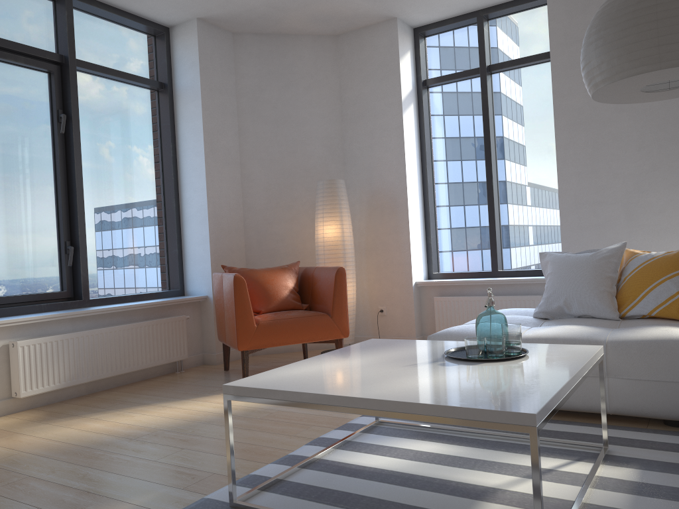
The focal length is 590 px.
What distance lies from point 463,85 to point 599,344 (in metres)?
3.35

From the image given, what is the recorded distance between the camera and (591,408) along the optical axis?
2.82 m

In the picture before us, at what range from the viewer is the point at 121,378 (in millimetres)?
4407

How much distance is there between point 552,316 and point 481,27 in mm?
2949

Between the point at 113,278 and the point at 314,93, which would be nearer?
the point at 113,278

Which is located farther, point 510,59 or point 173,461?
point 510,59

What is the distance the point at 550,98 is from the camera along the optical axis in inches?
200

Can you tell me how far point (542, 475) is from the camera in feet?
7.21

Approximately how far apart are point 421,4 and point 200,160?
2332 mm

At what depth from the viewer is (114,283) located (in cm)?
478

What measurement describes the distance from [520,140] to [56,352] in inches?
161

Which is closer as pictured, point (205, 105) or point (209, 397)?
point (209, 397)

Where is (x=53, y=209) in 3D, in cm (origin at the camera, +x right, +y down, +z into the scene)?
(-213, -33, 437)

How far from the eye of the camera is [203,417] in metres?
3.37

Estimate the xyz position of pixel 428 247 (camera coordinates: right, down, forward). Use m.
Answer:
(0.84, -0.07, 5.58)

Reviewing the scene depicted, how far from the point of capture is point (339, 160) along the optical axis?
5.65 m

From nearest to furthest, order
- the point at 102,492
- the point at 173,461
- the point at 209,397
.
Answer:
the point at 102,492 < the point at 173,461 < the point at 209,397

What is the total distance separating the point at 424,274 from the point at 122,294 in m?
2.69

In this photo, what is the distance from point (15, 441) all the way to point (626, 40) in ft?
11.2

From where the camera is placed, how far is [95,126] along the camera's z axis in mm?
4707

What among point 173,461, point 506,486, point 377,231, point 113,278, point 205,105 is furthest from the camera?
point 377,231

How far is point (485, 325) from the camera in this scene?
94.0 inches

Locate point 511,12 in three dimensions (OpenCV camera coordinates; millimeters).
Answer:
(1528, -2146, 5221)
